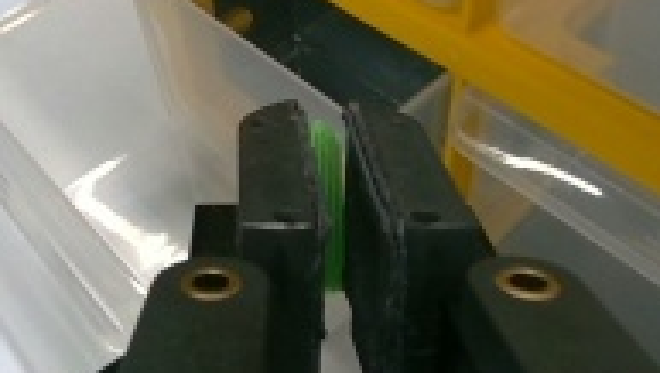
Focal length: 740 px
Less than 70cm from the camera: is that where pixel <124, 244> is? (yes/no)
yes
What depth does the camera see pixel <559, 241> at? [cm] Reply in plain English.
21.0cm.
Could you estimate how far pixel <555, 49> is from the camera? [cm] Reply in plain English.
It's 16.6cm away.
